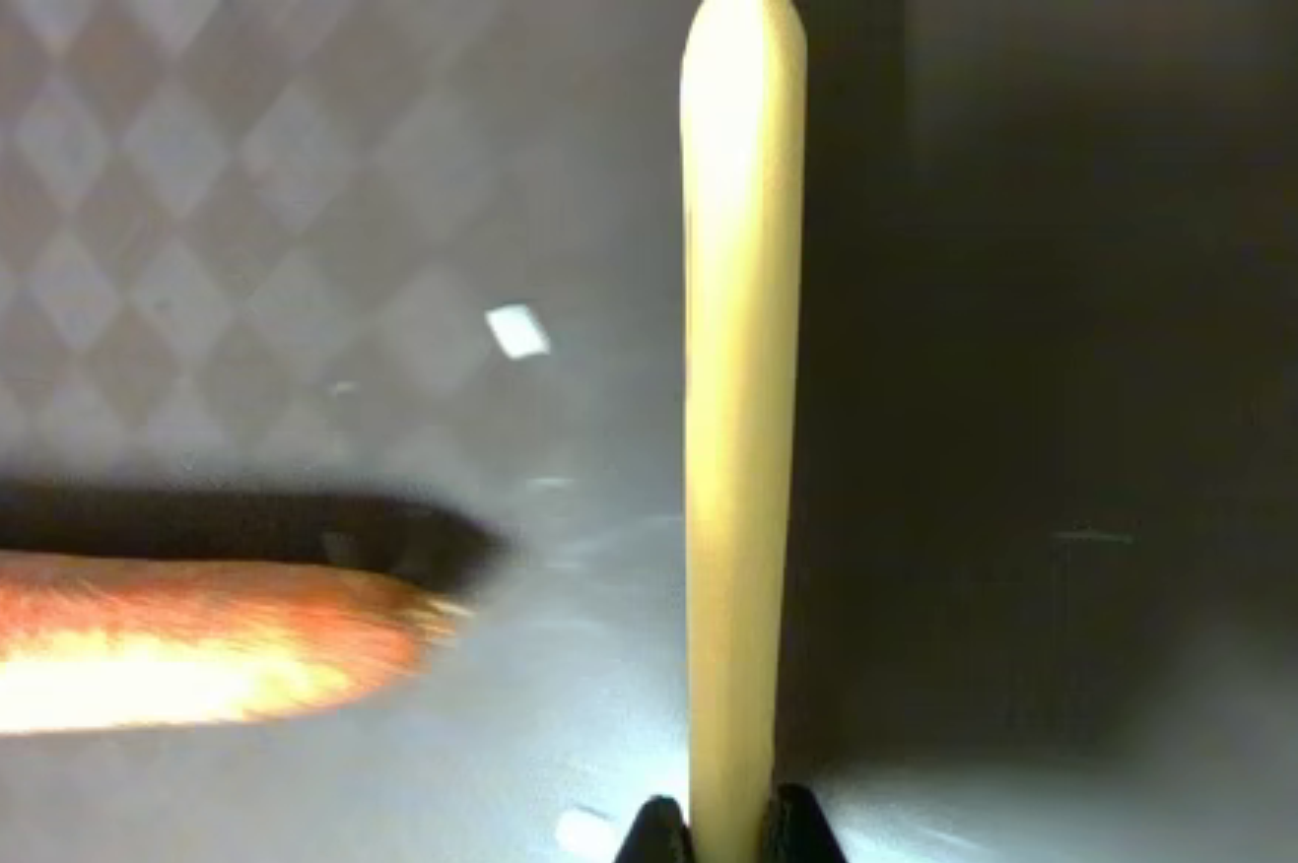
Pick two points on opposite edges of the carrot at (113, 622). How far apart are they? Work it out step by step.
Real span ≈ 2.0 cm
Endpoints: (113, 560), (113, 725)
Span in pixels = 725 - 560 = 165 px
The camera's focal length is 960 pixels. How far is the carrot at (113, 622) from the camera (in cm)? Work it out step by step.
Distance from the camera = focal length * real span / span in pixels = 960 * 2.0 / 165 = 11.6 cm
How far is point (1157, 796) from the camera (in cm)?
9.6
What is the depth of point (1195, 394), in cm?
8.7
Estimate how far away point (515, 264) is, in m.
0.105
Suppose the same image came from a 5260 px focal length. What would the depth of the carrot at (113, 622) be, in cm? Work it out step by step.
Distance from the camera = focal length * real span / span in pixels = 5260 * 2.0 / 165 = 63.8 cm
